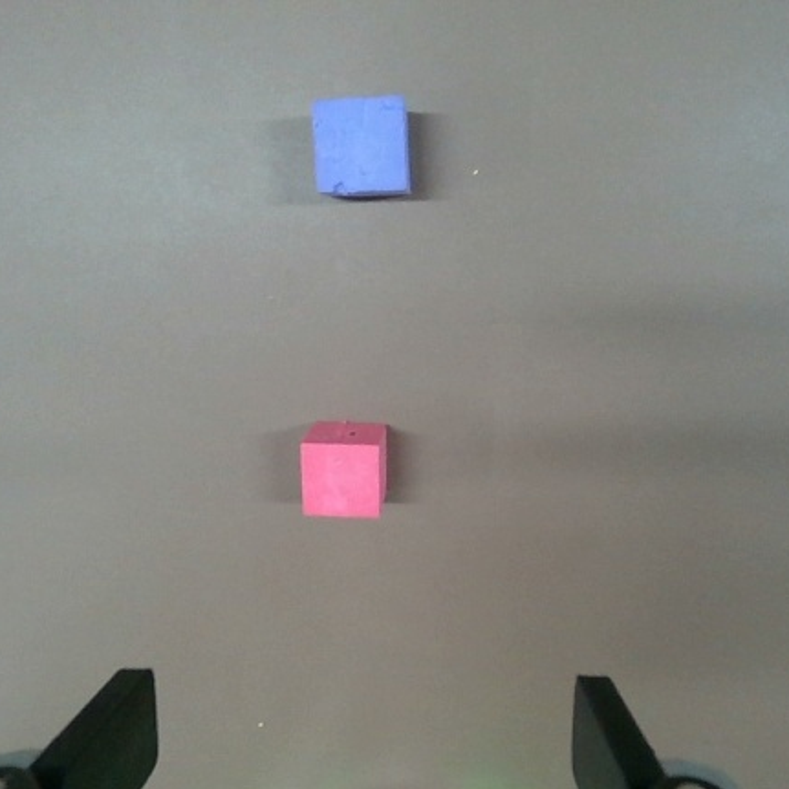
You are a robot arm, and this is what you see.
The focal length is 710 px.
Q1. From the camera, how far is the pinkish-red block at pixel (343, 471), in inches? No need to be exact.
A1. Approx. 21 inches.

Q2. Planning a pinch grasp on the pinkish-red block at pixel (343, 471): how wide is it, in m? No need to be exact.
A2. Approx. 0.07 meters.

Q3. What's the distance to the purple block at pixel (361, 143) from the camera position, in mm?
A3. Approx. 469 millimeters.

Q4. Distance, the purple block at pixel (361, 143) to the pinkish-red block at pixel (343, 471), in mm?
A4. Approx. 231 millimeters.

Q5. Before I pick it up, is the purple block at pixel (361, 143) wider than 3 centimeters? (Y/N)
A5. Y.

